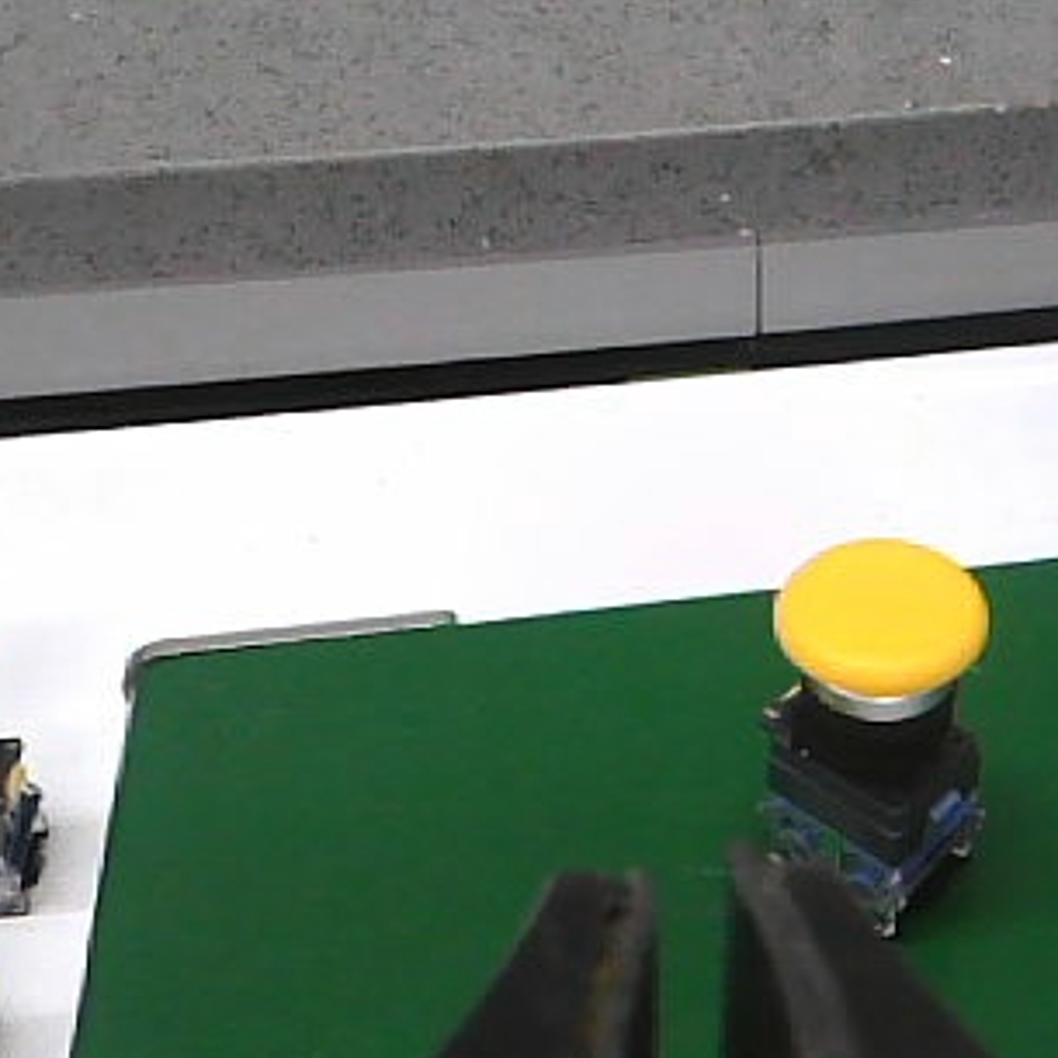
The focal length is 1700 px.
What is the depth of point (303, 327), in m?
0.571
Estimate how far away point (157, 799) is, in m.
0.375
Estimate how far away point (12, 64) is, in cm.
57.0
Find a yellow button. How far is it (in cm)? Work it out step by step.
Position in the image: (882, 619)
Edges: (775, 617), (986, 617)
Span in the image = 986 - 775 = 211 px
True span ≈ 3.8 cm
Depth = focal length × true span / span in the image = 1700 × 3.8 / 211 = 30.6 cm
